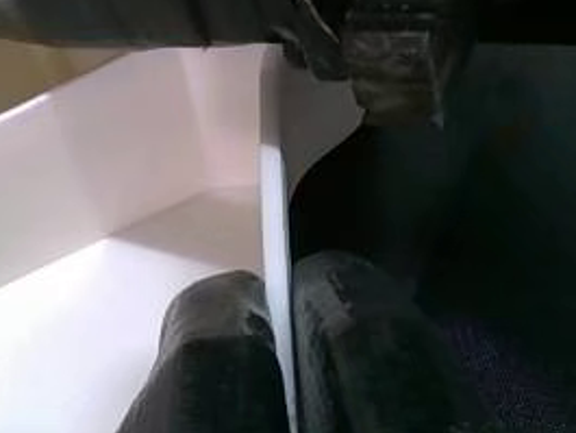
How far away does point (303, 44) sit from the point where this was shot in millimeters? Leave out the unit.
90

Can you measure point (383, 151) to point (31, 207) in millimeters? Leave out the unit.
67

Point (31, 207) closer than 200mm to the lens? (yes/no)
Yes.

